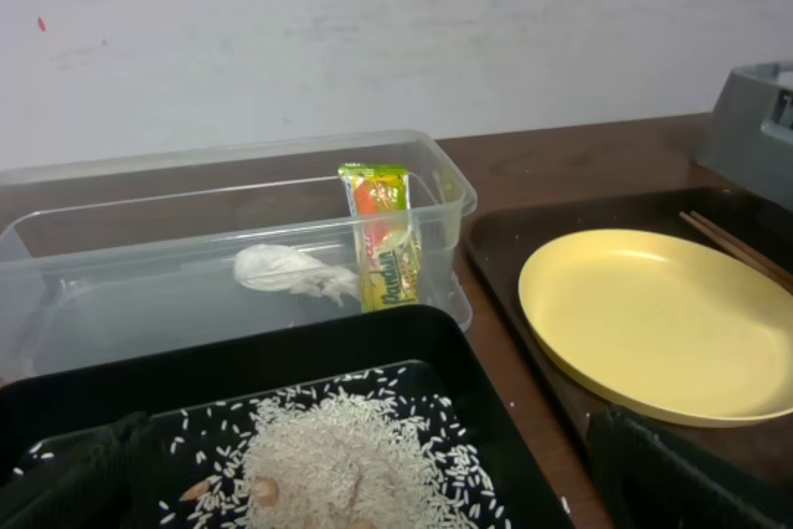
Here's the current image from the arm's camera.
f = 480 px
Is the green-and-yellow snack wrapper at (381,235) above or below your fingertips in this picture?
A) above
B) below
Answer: A
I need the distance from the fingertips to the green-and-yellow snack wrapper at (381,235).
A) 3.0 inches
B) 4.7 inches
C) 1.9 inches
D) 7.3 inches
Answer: D
